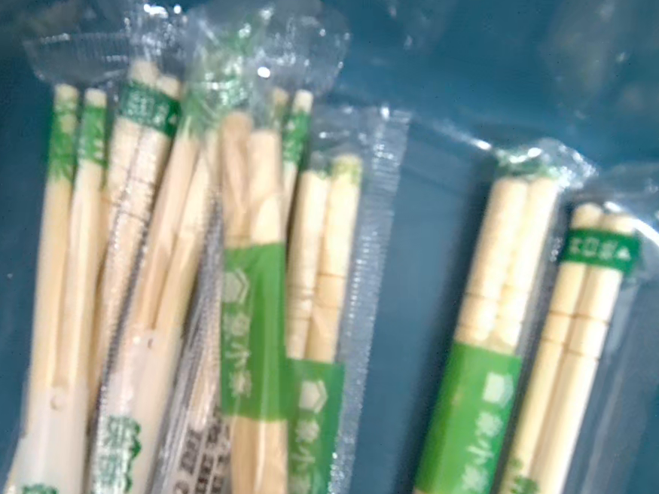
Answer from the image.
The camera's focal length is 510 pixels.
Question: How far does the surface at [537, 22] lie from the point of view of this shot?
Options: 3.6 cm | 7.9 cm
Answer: 7.9 cm

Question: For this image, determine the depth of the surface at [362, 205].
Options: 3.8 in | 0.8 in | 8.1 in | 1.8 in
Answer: 3.8 in

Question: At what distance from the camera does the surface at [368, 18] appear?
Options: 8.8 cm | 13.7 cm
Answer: 8.8 cm

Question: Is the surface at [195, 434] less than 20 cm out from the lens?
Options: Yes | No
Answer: Yes

